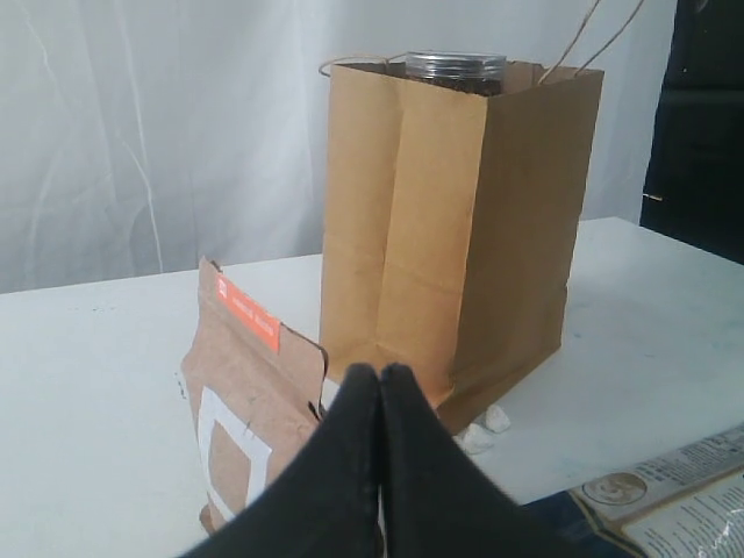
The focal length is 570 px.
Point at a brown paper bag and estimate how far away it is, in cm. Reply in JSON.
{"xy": [456, 194], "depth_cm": 36.4}
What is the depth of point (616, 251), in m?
0.87
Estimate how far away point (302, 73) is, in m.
0.80
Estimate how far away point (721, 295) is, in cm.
72.6
